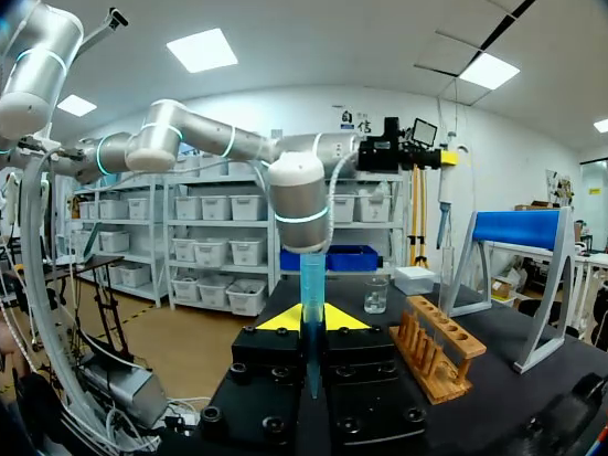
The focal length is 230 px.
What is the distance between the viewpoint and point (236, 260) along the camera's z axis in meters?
2.12

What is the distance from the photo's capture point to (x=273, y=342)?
0.08 meters

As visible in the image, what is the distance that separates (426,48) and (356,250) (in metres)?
2.22

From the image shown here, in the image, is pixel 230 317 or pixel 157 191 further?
pixel 157 191

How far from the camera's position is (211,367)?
129.9 centimetres

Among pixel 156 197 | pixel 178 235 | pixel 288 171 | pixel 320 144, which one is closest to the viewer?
pixel 288 171

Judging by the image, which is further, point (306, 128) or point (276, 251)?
point (306, 128)

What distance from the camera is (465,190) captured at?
2411mm

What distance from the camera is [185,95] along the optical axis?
8.254 feet

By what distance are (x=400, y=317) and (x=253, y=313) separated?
5.575 feet

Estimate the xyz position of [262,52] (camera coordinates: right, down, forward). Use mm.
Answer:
(-447, -1756, 1829)

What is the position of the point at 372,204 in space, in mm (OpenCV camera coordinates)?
(584, -198, 1927)

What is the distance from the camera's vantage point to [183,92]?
2.43 metres

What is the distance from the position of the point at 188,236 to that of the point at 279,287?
2.23 meters

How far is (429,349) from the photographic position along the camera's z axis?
0.28 meters

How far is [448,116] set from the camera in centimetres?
239.0

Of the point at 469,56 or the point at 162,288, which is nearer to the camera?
the point at 469,56

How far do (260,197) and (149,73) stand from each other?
6.915 feet

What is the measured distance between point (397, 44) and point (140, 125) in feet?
11.77

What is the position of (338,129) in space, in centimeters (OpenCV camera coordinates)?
(38.6, -113.0, 249.4)

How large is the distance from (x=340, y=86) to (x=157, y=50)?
2200 mm

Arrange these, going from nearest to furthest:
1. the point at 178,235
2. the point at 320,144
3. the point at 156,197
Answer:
the point at 320,144 → the point at 156,197 → the point at 178,235

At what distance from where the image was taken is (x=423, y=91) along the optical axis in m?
2.31
